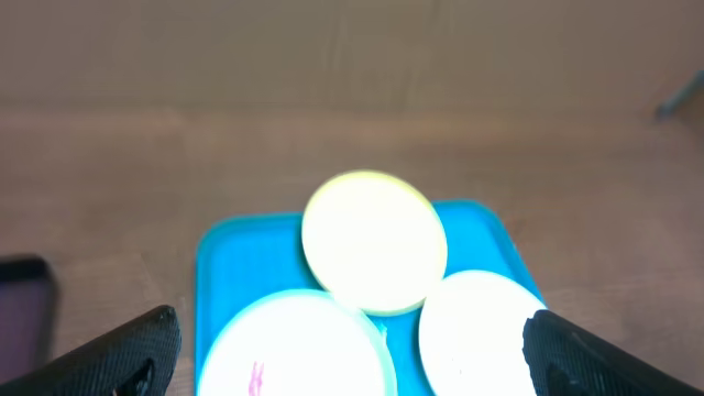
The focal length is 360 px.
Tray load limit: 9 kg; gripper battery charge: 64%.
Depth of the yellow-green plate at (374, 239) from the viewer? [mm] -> 469 millimeters
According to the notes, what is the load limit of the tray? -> The tray's load limit is 9 kg.
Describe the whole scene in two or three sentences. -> Several pale, round, plate-like items rest on a bright rectangular tray, which sits on a brown surface. Two black gripper fingers reach in from the lower corners, and a dark object is partly visible at the left edge. The picture is slightly blurry, and the round items look overexposed.
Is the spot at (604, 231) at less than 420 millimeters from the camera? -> no
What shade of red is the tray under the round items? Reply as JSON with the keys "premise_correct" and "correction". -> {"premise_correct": false, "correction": "The tray is blue, not red."}
